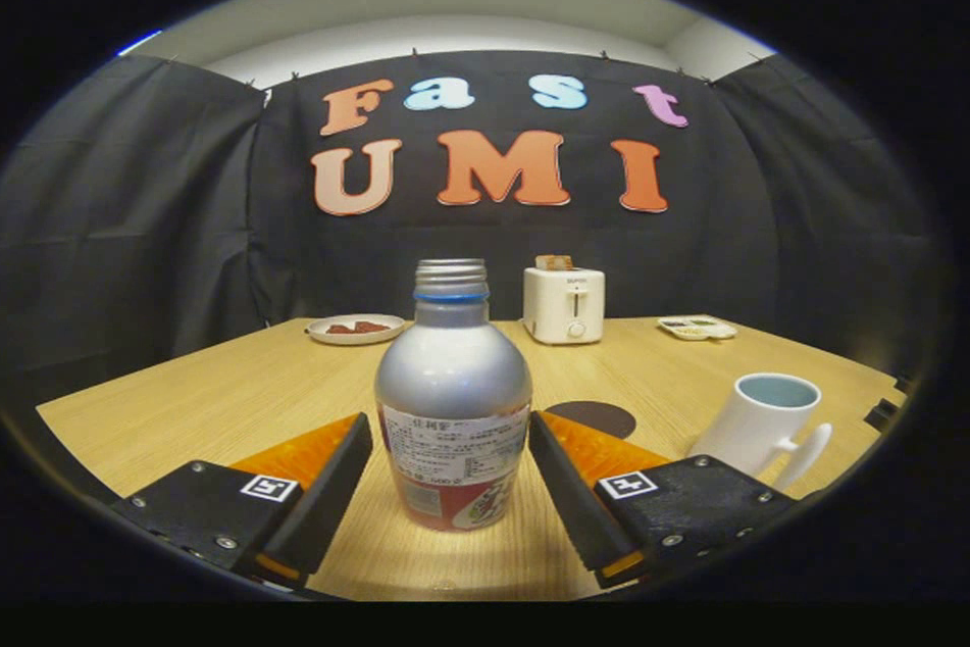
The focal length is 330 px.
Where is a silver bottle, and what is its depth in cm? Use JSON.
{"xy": [453, 382], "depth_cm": 12.3}
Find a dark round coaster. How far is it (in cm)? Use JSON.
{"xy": [595, 416], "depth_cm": 28.9}
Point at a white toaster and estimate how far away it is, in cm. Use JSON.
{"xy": [563, 304], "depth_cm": 53.7}
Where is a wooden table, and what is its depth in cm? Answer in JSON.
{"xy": [187, 402], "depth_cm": 32.1}
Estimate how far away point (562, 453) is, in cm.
10.7
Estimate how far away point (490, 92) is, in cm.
75.3
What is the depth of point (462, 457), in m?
0.127
